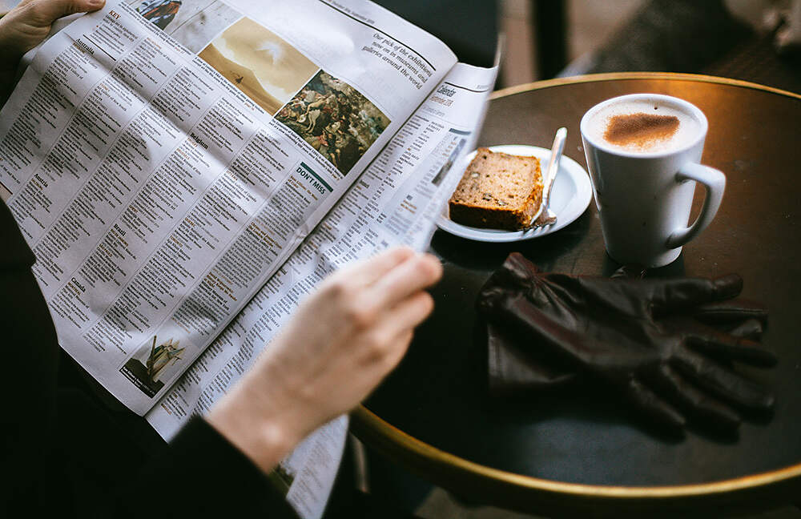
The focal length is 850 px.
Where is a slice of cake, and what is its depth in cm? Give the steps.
Position in the image: (497, 191)
Opposite edges: (449, 210), (541, 175)
Size in pixels = √((541 − 449)² + (210 − 175)²) = 98 px
Actual size ≈ 8.1 cm
Depth = focal length × actual size ÷ size in pixels = 850 × 8.1 ÷ 98 = 70.3 cm
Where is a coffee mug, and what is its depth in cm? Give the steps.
Position in the image: (648, 175)
Opposite edges: (638, 94), (659, 265)
Size in pixels = √((659 − 638)² + (265 − 94)²) = 172 px
Actual size ≈ 12.6 cm
Depth = focal length × actual size ÷ size in pixels = 850 × 12.6 ÷ 172 = 62.3 cm
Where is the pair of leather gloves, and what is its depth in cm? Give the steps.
Position in the image: (629, 341)
Opposite edges: (480, 310), (770, 365)
Size in pixels = √((770 − 480)² + (365 − 310)²) = 295 px
Actual size ≈ 19.6 cm
Depth = focal length × actual size ÷ size in pixels = 850 × 19.6 ÷ 295 = 56.5 cm
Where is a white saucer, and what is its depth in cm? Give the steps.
Position in the image: (560, 200)
Opposite edges: (438, 226), (589, 179)
Size in pixels = √((589 − 438)² + (226 − 179)²) = 158 px
Actual size ≈ 13.0 cm
Depth = focal length × actual size ÷ size in pixels = 850 × 13.0 ÷ 158 = 69.9 cm
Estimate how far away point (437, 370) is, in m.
0.60
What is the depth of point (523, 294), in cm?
60.1
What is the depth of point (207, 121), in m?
0.65
